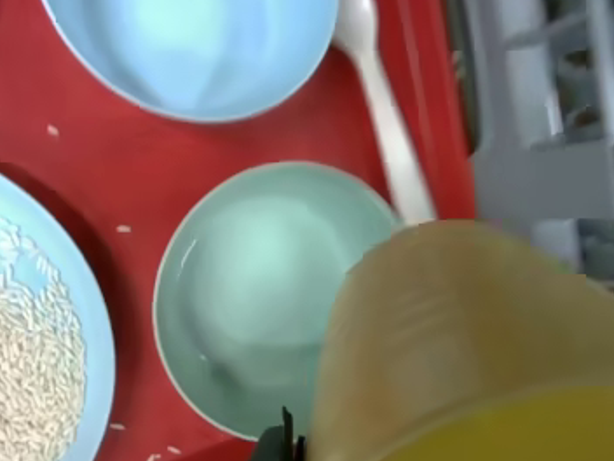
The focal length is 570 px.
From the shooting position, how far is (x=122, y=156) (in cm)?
25.5

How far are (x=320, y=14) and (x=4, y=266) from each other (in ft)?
0.563

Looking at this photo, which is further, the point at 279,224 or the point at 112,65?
the point at 279,224

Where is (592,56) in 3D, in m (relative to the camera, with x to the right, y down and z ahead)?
(0.117, -0.071, 0.234)

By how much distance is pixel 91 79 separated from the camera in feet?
0.821

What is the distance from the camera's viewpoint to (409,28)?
30.2 centimetres

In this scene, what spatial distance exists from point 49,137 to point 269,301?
0.406 feet

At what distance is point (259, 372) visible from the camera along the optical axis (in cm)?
27.6

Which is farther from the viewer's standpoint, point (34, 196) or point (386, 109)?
point (386, 109)

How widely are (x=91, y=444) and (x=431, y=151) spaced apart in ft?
0.725

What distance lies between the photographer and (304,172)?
257mm

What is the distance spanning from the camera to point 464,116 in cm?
30.0

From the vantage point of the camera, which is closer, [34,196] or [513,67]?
[34,196]

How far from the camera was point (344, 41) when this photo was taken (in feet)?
0.945

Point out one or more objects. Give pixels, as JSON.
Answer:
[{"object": "small yellow cup", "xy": [586, 411]}]

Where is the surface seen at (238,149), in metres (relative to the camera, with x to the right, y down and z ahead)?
(-0.033, -0.039, 0.274)

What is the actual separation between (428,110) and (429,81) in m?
0.015

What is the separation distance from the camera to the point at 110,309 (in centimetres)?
25.3
